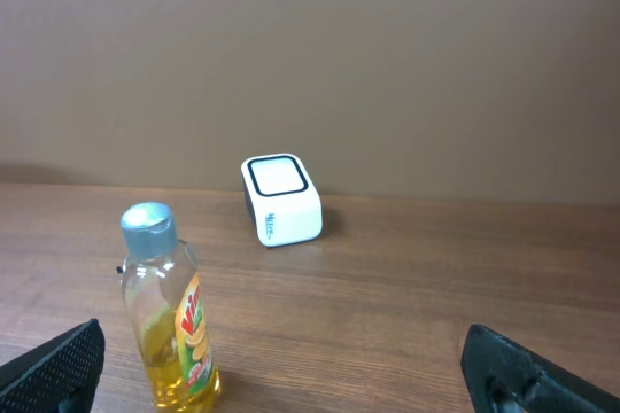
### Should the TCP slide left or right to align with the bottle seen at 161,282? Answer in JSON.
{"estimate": "left"}

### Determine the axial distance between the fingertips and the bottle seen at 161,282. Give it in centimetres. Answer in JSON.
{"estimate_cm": 11.4}

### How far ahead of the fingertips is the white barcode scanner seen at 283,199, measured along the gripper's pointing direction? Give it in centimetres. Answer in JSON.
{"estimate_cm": 37.1}

